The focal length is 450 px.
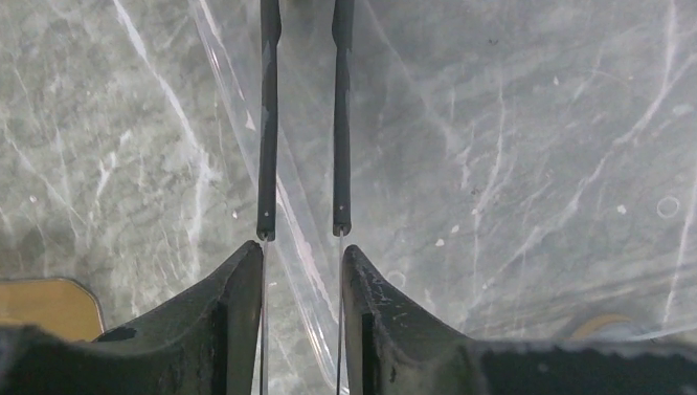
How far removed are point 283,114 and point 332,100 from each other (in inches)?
1.02

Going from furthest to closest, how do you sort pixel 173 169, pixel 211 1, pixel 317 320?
1. pixel 317 320
2. pixel 173 169
3. pixel 211 1

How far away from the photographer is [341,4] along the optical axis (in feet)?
0.600

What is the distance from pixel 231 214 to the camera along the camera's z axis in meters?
0.241

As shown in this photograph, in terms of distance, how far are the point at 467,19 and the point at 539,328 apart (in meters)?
0.169

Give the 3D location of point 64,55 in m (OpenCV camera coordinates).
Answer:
(-0.146, -0.073, 0.222)

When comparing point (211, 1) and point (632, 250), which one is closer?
point (211, 1)

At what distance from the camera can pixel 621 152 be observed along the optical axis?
0.231 m

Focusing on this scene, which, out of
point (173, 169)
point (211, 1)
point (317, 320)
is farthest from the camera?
point (317, 320)

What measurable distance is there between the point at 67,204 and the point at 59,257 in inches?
1.29

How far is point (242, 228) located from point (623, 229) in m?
0.200

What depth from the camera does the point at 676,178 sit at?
0.234 m

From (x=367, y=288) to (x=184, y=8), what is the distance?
182 mm

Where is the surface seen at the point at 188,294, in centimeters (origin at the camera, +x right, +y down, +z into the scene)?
(-3.5, 2.1, 9.6)

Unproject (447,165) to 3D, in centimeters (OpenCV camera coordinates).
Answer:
(5.0, -1.7, 23.4)

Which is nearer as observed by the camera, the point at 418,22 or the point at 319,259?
the point at 418,22

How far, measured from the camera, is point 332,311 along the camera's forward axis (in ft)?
0.835

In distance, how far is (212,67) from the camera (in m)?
0.223

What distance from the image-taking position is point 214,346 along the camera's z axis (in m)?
0.077

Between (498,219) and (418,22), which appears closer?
(418,22)

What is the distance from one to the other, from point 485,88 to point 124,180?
194 millimetres

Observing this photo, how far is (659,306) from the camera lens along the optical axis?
25.1 centimetres

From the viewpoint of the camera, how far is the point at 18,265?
25.0 cm
